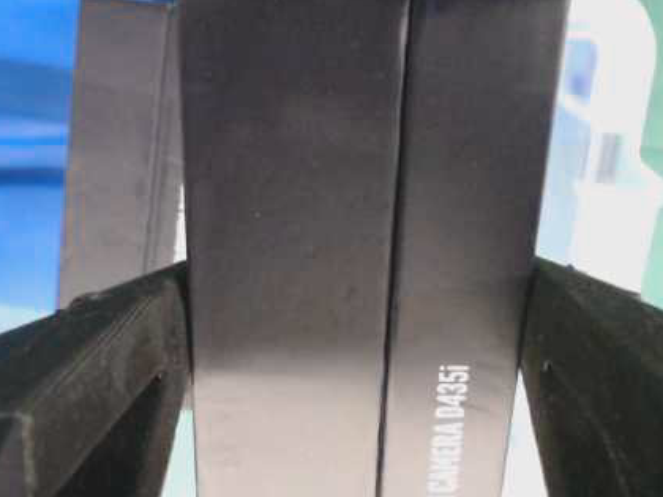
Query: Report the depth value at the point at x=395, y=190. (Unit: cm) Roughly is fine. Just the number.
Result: 13
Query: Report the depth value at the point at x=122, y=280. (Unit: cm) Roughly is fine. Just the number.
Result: 37
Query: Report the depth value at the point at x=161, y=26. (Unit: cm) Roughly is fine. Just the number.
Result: 34
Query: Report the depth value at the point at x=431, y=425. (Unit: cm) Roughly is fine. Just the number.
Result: 15
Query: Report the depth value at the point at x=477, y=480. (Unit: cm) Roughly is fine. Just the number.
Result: 15
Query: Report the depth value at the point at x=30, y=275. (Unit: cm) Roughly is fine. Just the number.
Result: 49
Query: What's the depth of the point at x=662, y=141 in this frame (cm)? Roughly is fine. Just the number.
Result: 45
